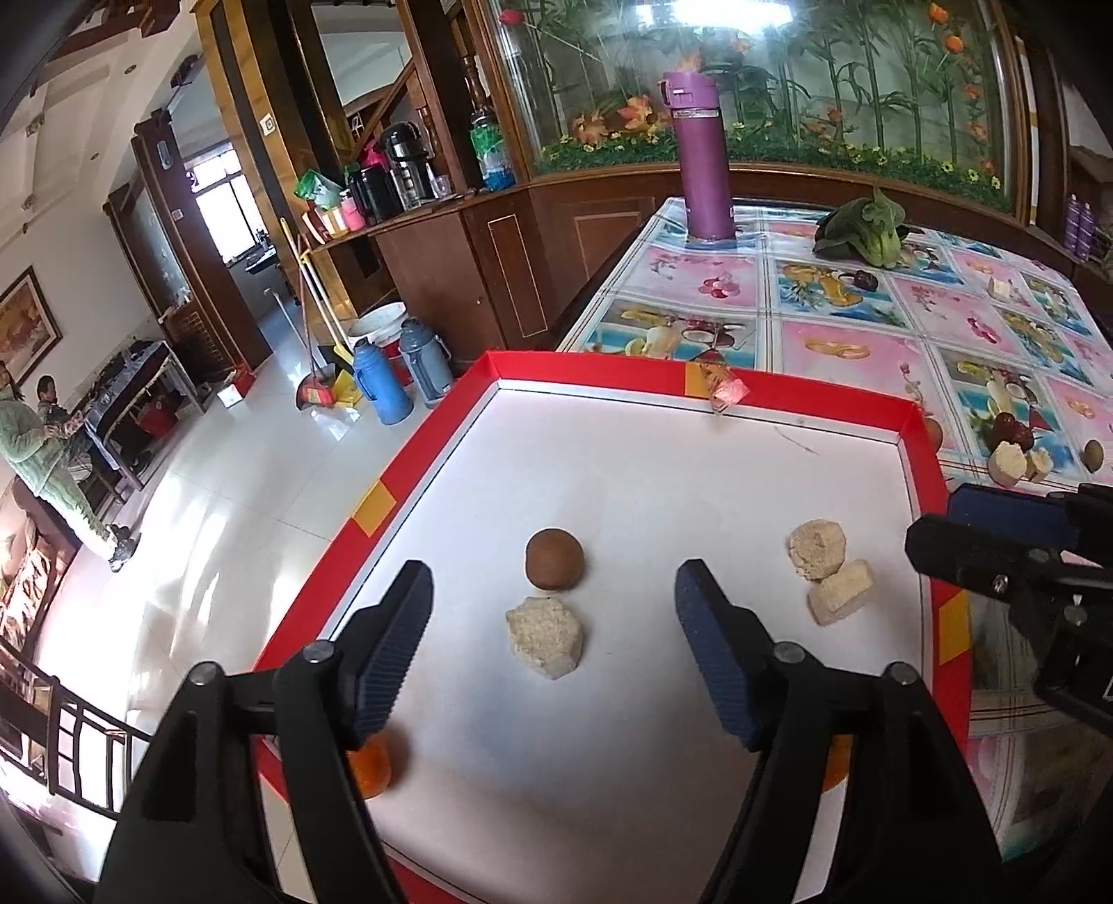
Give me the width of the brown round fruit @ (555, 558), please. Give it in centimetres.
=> about 2.3 cm
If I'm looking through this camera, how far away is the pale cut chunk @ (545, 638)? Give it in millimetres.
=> about 137 mm
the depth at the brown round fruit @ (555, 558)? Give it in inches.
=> about 6.2 in
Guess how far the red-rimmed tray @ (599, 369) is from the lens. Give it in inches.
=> about 9.5 in
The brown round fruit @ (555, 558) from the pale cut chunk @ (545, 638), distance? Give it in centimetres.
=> about 3.1 cm
